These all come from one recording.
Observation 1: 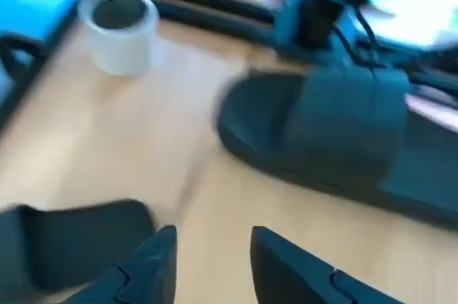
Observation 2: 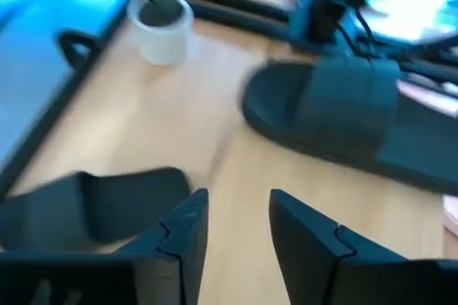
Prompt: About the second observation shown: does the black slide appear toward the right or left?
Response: right

